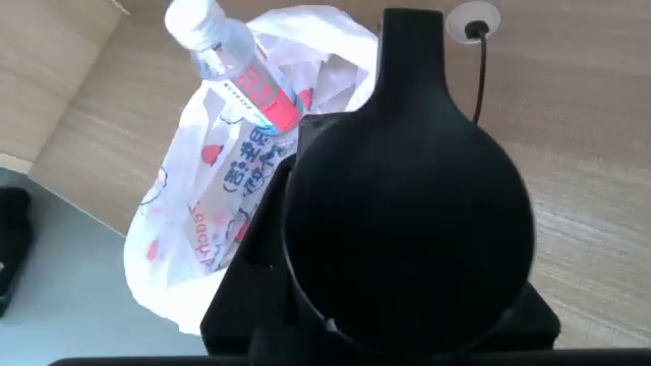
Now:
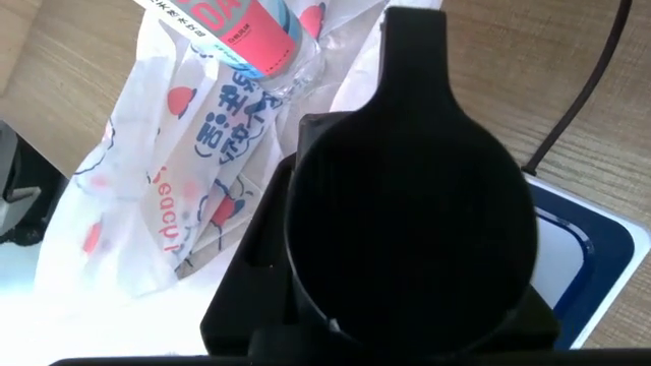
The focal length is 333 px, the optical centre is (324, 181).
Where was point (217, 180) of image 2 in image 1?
[240, 208]
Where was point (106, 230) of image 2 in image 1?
[161, 245]
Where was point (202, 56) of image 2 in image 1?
[228, 123]
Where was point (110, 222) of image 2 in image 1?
[164, 240]
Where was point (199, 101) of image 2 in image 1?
[225, 153]
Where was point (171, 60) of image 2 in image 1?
[204, 127]
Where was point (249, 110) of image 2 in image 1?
[263, 158]
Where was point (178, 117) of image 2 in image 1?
[210, 165]
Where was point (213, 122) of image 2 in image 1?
[236, 167]
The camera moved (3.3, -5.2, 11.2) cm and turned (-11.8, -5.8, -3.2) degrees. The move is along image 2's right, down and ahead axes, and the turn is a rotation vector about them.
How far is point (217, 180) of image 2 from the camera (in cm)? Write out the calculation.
Same point in image 1: (240, 208)
Lens distortion: small
Without the rotation = (240, 208) rotated by (11.8, 5.8, 3.2) degrees = (275, 136)
Disparity in x = 275 − 217 = 58 px
Pixels from centre = 275 − 324 = -49 px
Depth = (focal length × move right − pixels from centre × move ahead) ÷ disparity = (333 × 3.3 − (-49) × 11.2) ÷ 58 = (1098.9 − (-548.8)) ÷ 58 = 1647.7 ÷ 58 = 28.4 cm
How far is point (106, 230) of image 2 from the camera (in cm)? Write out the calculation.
Same point in image 1: (161, 245)
Lens distortion: small
Without the rotation = (161, 245) rotated by (11.8, 5.8, 3.2) degrees = (202, 167)
Disparity in x = 202 − 106 = 96 px
Pixels from centre = 202 − 324 = -122 px
Depth = (focal length × move right − pixels from centre × move ahead) ÷ disparity = (333 × 3.3 − (-122) × 11.2) ÷ 96 = (1098.9 − (-1366.4)) ÷ 96 = 2465.3 ÷ 96 = 25.7 cm
